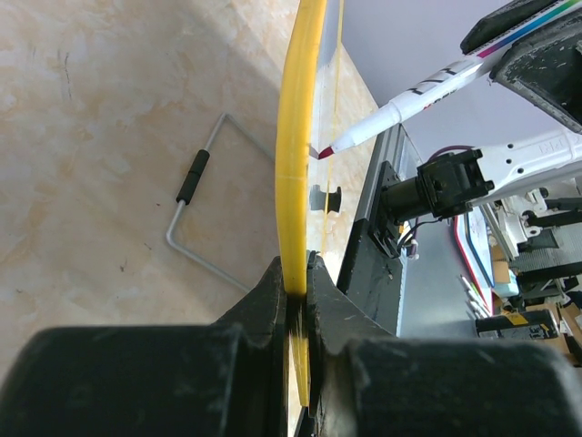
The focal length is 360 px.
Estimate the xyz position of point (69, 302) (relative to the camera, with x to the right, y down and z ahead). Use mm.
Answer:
(-124, 46, 193)

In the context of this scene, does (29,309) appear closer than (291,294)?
No

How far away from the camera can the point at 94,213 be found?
21.8cm

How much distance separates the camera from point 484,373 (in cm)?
3.0

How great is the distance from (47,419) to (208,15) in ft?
1.360

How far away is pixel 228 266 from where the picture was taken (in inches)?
11.45

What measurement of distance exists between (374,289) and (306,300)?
392mm

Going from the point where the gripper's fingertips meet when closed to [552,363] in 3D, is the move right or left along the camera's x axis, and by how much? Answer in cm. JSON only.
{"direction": "right", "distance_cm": 2.2}

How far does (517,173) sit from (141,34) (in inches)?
17.58

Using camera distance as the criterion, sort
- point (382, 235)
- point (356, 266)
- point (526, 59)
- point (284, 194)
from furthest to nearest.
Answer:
point (382, 235), point (356, 266), point (526, 59), point (284, 194)

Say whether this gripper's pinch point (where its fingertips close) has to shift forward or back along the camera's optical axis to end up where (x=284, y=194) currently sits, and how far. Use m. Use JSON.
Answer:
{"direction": "back", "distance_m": 0.079}

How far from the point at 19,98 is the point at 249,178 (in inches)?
7.23

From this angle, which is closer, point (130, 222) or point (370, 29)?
point (130, 222)

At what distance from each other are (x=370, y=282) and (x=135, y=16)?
38.4 centimetres

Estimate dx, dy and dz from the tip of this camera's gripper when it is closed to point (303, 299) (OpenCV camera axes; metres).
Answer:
(0.001, 0.003, -0.051)

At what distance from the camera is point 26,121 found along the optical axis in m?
0.203

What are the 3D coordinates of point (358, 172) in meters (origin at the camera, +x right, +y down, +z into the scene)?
(0.099, -0.073, 0.557)

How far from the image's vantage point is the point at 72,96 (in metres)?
0.229

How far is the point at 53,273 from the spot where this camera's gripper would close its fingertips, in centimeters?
14.0

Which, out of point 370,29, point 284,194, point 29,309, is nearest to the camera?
point 284,194

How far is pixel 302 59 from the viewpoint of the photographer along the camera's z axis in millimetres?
69

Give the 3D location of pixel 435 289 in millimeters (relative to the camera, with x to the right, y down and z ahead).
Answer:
(262, 133, 666)

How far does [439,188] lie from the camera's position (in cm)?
49.1

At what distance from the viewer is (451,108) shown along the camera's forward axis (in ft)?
2.462

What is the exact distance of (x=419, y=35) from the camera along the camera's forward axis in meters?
0.679

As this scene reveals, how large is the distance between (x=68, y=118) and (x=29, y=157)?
3.7 centimetres

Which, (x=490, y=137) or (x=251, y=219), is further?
(x=490, y=137)
